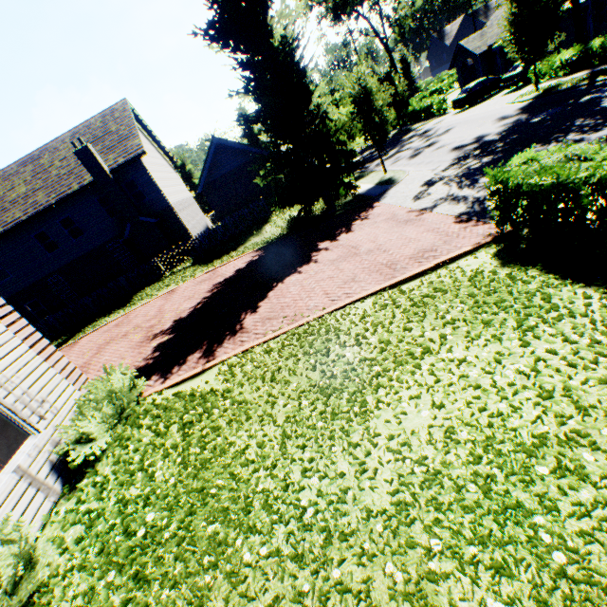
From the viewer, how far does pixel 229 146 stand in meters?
20.8

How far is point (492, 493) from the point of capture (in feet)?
10.1

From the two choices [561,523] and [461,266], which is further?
[461,266]

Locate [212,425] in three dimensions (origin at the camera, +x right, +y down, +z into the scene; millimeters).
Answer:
(-1548, 2083, 5188)

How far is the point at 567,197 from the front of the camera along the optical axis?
5719mm

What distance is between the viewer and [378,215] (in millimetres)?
13812

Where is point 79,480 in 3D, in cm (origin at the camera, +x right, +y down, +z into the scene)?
(-383, 302, 518)

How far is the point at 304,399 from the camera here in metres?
5.18

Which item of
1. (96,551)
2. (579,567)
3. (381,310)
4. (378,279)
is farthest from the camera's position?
(378,279)

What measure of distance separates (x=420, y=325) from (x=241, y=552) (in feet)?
14.8

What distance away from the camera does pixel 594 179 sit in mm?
5109

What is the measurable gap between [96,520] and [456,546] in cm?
433

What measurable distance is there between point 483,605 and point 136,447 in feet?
15.9

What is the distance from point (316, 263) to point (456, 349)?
6.99 meters

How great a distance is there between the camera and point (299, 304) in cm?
866

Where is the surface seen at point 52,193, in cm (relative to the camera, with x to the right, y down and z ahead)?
(-1679, -740, 2031)

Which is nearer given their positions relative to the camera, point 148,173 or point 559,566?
point 559,566

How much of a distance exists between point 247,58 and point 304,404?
17.0m

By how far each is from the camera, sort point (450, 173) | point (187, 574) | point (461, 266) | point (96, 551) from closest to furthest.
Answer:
point (187, 574) → point (96, 551) → point (461, 266) → point (450, 173)

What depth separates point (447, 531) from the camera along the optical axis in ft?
9.55

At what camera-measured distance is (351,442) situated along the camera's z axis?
4.14 m

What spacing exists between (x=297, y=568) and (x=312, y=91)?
1810 cm

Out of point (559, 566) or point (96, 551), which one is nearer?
point (559, 566)
